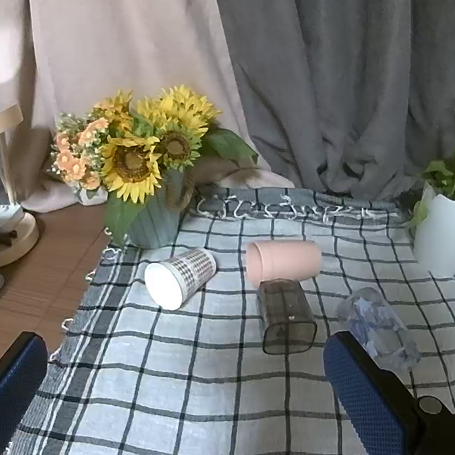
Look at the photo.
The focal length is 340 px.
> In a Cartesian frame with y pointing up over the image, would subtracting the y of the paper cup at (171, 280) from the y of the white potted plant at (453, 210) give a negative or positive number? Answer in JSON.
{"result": "positive"}
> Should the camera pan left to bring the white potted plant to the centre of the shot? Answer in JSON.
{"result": "no"}
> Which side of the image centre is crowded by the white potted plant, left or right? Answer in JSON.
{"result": "right"}
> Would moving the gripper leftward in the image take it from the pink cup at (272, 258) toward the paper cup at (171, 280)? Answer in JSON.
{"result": "yes"}
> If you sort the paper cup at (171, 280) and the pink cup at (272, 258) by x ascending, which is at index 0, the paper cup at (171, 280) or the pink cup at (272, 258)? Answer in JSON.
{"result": "the paper cup"}
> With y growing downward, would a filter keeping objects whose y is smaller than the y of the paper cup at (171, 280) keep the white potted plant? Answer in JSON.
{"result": "yes"}
